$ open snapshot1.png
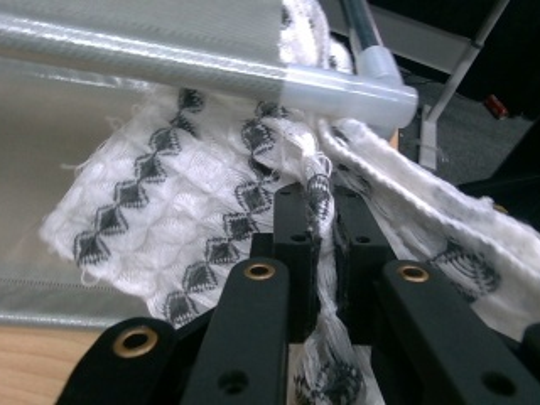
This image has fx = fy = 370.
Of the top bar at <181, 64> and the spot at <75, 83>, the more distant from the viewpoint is the spot at <75, 83>.
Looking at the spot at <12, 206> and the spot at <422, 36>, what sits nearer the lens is the spot at <12, 206>.
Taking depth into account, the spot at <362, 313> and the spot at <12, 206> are 28 cm apart.
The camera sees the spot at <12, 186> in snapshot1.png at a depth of 28 cm.
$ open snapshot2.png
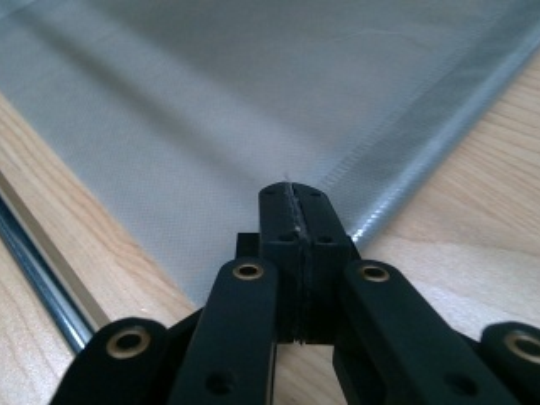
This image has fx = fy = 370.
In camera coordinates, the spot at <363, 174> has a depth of 12 cm.
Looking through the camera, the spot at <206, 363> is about 5 cm away.
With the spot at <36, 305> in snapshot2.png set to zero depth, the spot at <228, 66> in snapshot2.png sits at 5 cm.
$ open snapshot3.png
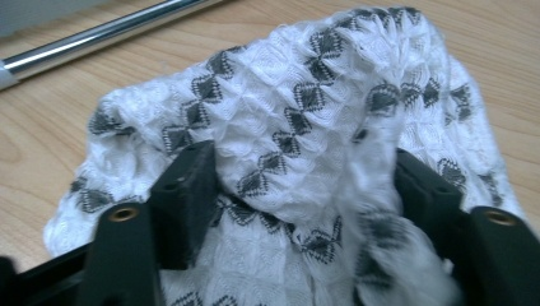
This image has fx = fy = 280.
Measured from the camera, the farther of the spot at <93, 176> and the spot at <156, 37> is the spot at <156, 37>.
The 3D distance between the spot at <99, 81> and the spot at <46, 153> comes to 4 cm.
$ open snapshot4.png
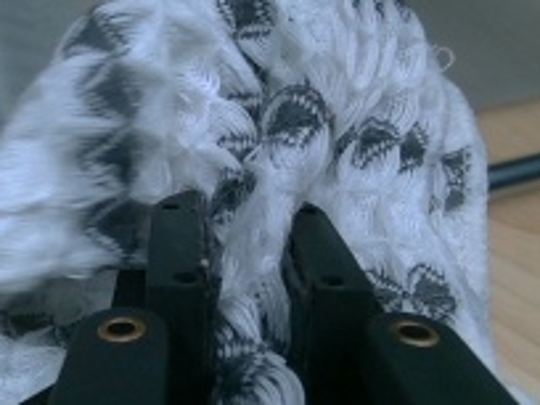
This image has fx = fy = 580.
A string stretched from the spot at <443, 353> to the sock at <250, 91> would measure 6 cm.
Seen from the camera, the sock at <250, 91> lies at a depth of 10 cm.
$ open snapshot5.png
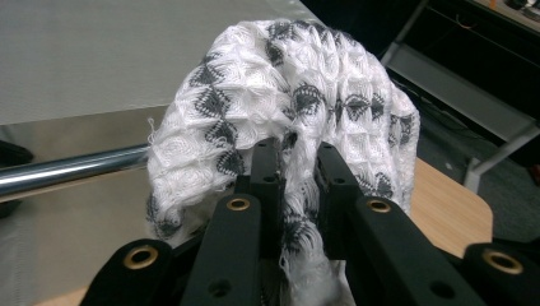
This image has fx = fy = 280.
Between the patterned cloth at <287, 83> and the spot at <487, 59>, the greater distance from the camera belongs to the spot at <487, 59>.
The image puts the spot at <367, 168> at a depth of 11 cm.
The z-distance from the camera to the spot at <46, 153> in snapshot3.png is 11 cm.
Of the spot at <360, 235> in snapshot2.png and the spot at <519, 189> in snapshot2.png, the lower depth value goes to the spot at <360, 235> in snapshot2.png.
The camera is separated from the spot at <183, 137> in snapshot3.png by 10 cm.
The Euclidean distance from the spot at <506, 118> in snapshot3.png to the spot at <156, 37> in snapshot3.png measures 18 cm.
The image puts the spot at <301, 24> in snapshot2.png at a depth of 18 cm.
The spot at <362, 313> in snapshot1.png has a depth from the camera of 8 cm.
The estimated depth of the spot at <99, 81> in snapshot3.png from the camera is 13 cm.
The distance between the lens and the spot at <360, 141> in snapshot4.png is 12 cm.
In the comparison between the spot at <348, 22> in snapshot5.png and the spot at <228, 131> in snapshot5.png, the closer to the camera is the spot at <228, 131> in snapshot5.png.
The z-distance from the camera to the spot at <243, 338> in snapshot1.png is 6 cm.
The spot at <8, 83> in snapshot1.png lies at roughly 36 cm from the camera.
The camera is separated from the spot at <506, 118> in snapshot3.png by 13 cm.
